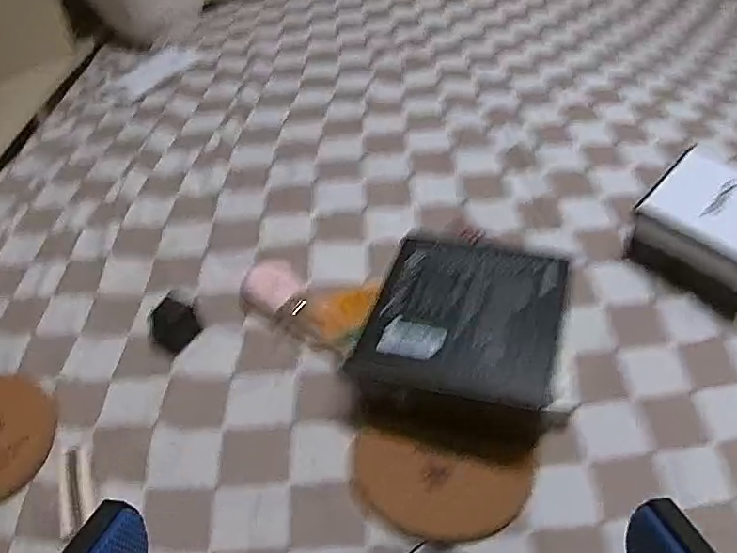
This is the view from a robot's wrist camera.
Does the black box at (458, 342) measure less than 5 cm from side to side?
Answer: No.
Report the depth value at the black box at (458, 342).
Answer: ~28.0 cm.
